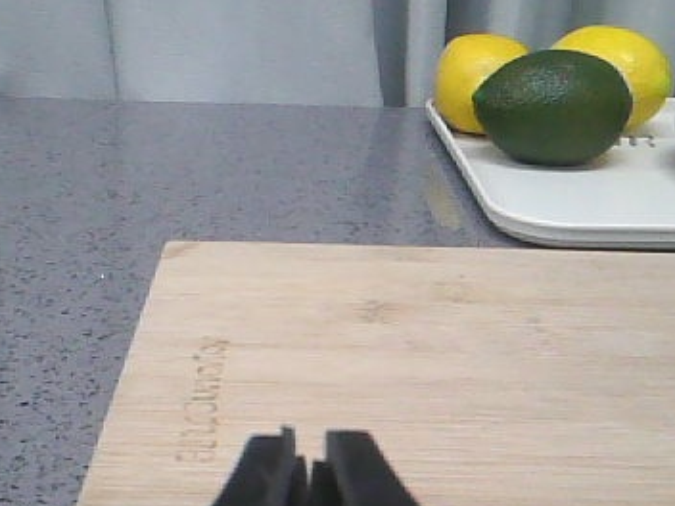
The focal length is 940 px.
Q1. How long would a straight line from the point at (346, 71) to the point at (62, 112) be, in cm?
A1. approx 20.1cm

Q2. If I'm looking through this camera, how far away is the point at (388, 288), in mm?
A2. Looks like 348mm.

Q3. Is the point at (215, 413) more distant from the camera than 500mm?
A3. no

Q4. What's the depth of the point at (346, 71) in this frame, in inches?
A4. Approximately 26.7in.

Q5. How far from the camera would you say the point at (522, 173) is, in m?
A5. It's roughly 0.534m from the lens.

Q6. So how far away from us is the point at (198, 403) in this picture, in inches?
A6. The camera is 10.5in from the point at (198, 403).

